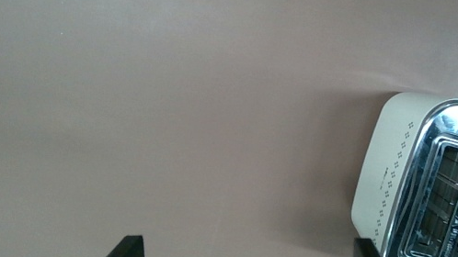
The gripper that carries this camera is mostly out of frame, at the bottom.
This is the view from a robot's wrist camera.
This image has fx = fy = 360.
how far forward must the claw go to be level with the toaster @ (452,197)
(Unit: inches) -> 9.9
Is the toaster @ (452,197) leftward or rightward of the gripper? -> right
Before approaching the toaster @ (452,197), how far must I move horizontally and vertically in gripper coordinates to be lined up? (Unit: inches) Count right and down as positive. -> (8.9, 2.7)
